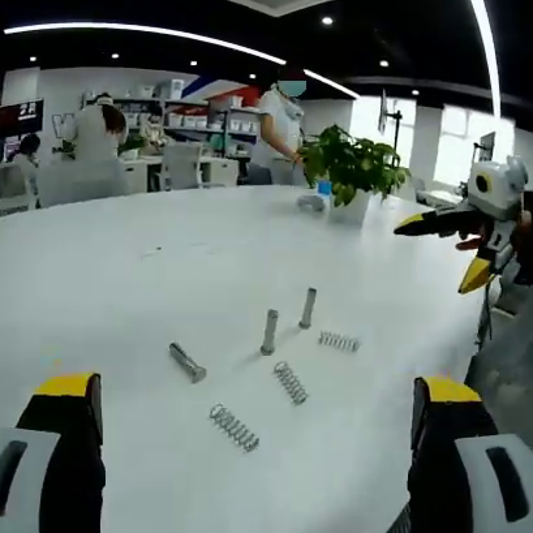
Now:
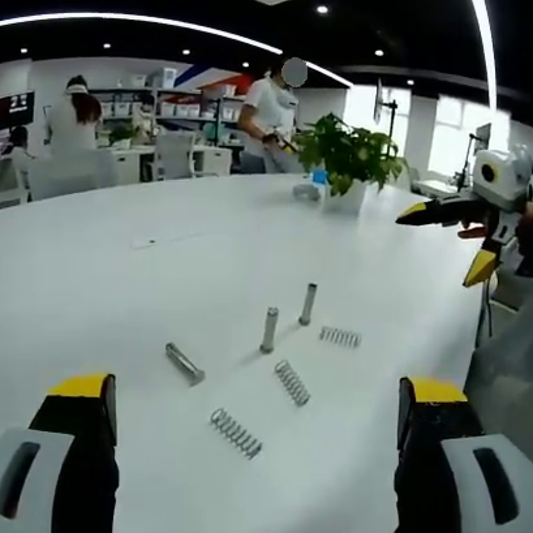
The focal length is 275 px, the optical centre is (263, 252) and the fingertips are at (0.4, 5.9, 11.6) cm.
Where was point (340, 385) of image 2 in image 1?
[339, 386]
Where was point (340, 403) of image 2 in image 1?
[338, 403]
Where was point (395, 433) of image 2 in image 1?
[409, 432]
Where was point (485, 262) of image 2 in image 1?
[479, 269]
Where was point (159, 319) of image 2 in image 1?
[162, 321]
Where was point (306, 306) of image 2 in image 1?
[306, 311]
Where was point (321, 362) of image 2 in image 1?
[320, 365]
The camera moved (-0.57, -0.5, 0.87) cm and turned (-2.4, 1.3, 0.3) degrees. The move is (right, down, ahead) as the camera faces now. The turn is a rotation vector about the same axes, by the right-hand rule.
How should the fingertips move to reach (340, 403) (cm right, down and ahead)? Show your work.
In image 1: (338, 403)
Lens distortion: too large to triangulate
Depth by eye: about 24.0 cm
Right of the camera: about 7.8 cm
Down from the camera: about 15.3 cm
Offset = (right, down, depth) - fingertips = (7.8, 15.3, 24.0) - (0.4, 5.9, 11.6) = (7.4, 9.4, 12.4) cm
Between the fingers? no
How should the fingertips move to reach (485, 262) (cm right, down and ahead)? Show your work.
In image 1: (479, 269)
Lens distortion: too large to triangulate
Depth by eye: about 22.5 cm
Right of the camera: about 23.9 cm
Down from the camera: about 1.1 cm
Offset = (right, down, depth) - fingertips = (23.9, 1.1, 22.5) - (0.4, 5.9, 11.6) = (23.5, -4.8, 10.9) cm
Between the fingers? no
